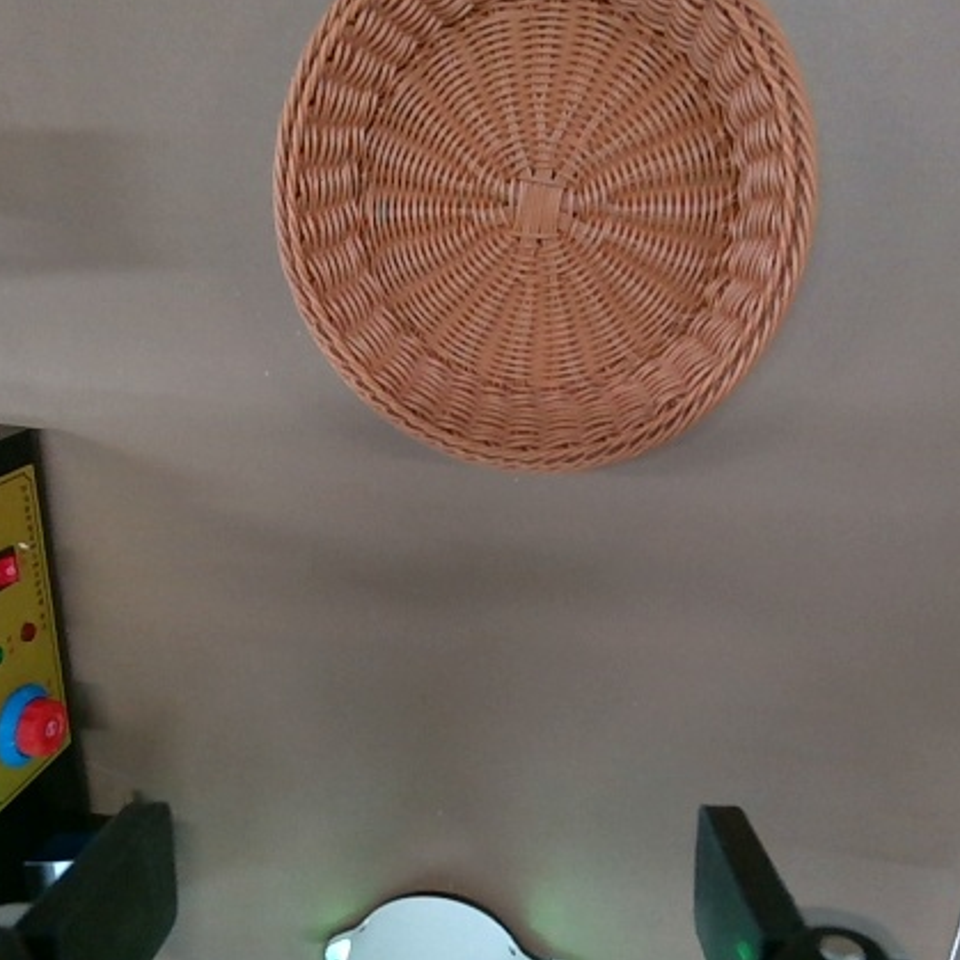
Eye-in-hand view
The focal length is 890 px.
* **in-plane offset from the tool axis to the basket located at (551, 214):** Right 4.0 cm, up 17.8 cm
* **the basket located at (551, 214) range from camera:** 52.2 cm
